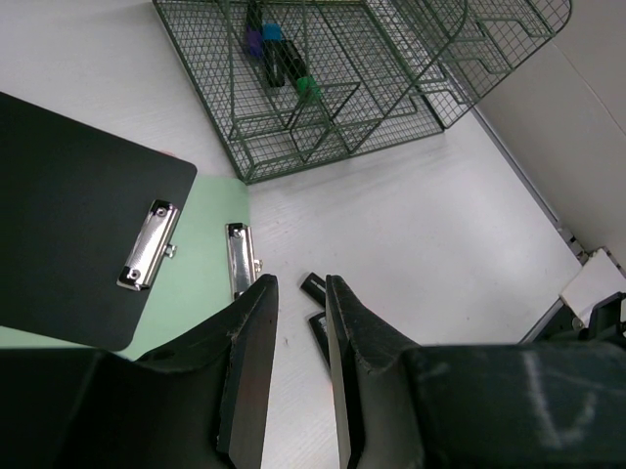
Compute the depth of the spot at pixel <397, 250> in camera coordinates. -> 0.524 meters
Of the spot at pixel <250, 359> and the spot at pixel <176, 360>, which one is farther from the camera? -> the spot at pixel <250, 359>
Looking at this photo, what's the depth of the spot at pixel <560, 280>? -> 0.644 meters
